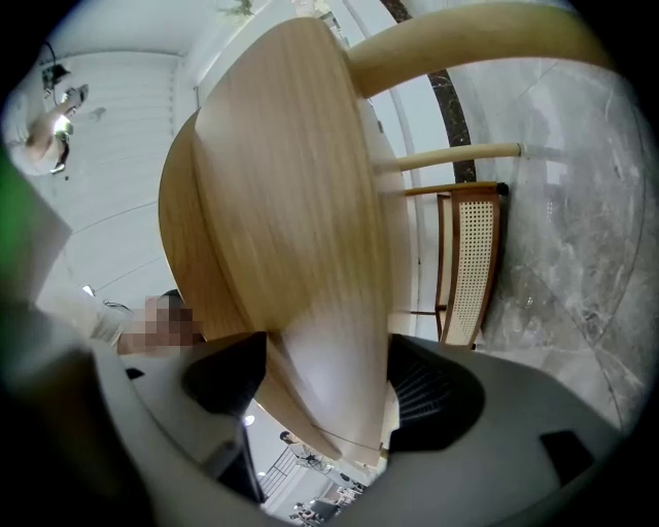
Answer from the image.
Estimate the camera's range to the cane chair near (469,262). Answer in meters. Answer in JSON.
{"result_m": 0.38}
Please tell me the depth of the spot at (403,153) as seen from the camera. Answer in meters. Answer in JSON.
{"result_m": 0.55}
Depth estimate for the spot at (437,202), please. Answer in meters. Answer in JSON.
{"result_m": 0.58}
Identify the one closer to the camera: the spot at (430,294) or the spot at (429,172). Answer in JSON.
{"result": "spot at (429,172)"}
